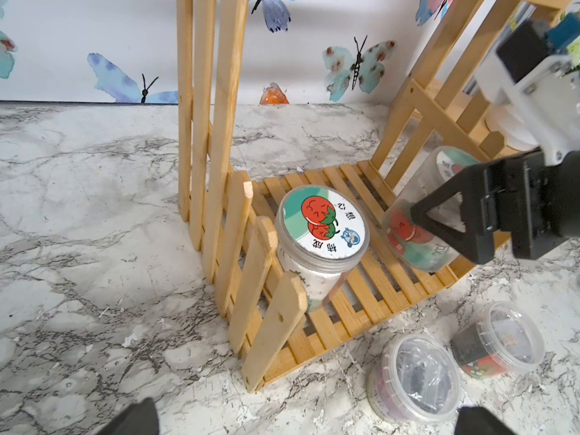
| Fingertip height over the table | 8.1 in |
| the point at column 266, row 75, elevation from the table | 1.4 in |
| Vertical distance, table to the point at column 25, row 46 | 2.0 in |
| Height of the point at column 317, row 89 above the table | 0.6 in |
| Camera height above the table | 12.1 in |
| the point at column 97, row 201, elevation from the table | 0.0 in |
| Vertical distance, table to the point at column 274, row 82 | 0.9 in |
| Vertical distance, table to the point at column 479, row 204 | 7.5 in |
